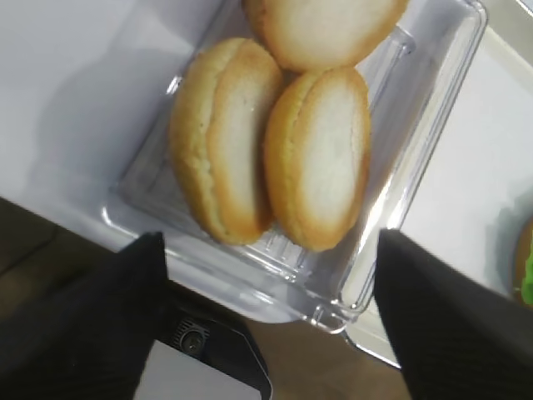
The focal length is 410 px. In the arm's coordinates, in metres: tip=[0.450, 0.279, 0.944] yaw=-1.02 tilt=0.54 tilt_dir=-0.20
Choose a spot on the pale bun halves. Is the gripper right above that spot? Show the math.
Pale bun halves: at (275, 150)
Spot straight below the gripper: (189, 234)
Offset right in the image ≈ 0.025 m
Offset up in the image ≈ 0.042 m
Image right, in the arm's axes = (cos(yaw), sin(yaw)) = (cos(-1.02), sin(-1.02)) = (0.523, -0.852)
Image up, in the arm's axes = (-sin(yaw), cos(yaw)) = (0.852, 0.523)
Move = offset right × image right + offset up × image up = 0.025 × (0.523, -0.852) + 0.042 × (0.852, 0.523) = (0.049, 0.001) m
New position = tip + move = (0.450, 0.279) + (0.049, 0.001) = (0.499, 0.280) m
Distance to move = √(0.049² + 0.001²) = 0.049 m
Lined up (within 0.02 m)? 0.049 ≥ 0.02, so no
